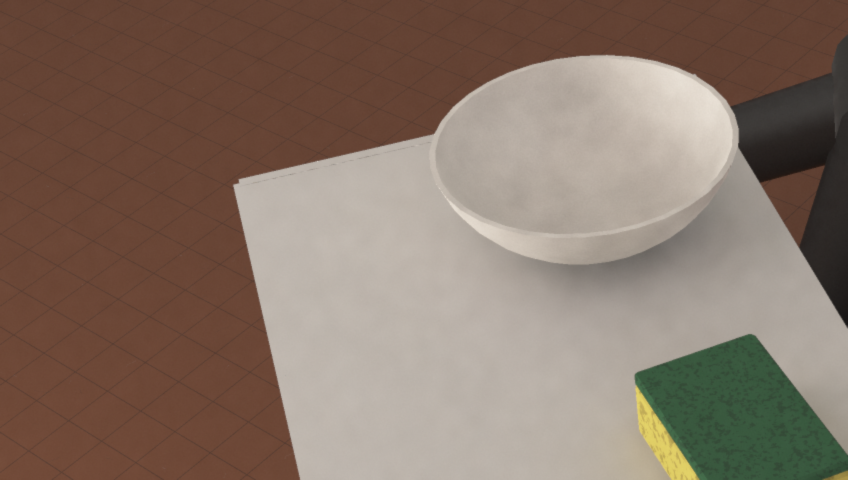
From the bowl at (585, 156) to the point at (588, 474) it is 23 cm.
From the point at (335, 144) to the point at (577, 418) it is 131 cm.
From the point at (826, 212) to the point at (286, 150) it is 84 cm.
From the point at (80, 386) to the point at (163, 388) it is 9 cm.
